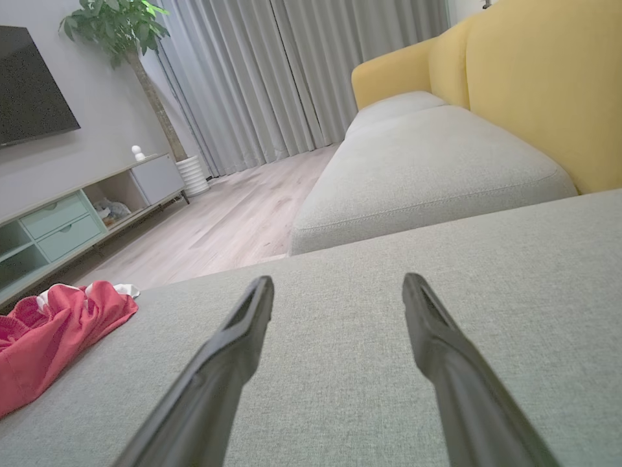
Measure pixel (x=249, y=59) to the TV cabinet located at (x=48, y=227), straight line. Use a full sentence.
In the real scene, pixel (x=249, y=59) and the TV cabinet located at (x=48, y=227) are separated by 2.57 meters, point to point.
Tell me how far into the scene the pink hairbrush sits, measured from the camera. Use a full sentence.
I don't see any pink hairbrush in this image.
